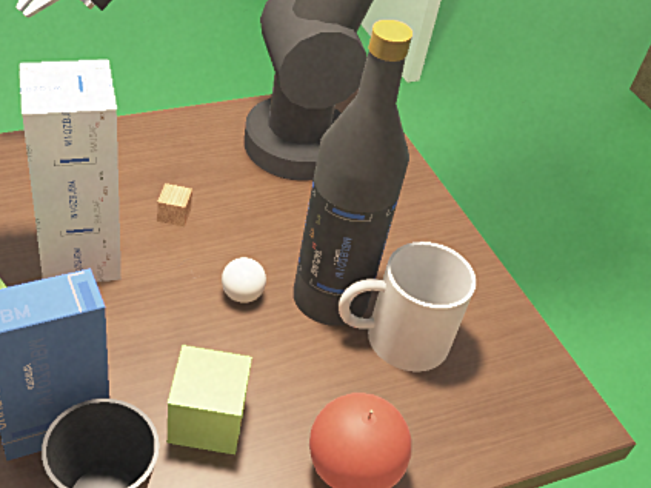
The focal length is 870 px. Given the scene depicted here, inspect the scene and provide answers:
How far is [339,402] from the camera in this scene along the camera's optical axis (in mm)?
693

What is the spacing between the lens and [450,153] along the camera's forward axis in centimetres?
219.1

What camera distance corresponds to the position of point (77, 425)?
0.648 meters

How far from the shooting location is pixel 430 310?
0.751 metres

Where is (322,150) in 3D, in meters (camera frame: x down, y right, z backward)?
(-0.078, -0.003, -0.722)

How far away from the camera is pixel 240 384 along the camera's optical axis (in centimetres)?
70.1

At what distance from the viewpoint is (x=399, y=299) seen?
759 millimetres

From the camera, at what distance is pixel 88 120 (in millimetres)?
692

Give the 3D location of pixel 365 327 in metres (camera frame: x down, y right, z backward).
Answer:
(0.077, 0.037, -0.812)

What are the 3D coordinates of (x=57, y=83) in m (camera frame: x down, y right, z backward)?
(-0.132, -0.221, -0.702)

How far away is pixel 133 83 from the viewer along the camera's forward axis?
220.6cm

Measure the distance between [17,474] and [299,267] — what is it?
31.0 cm

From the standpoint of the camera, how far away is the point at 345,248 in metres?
0.761
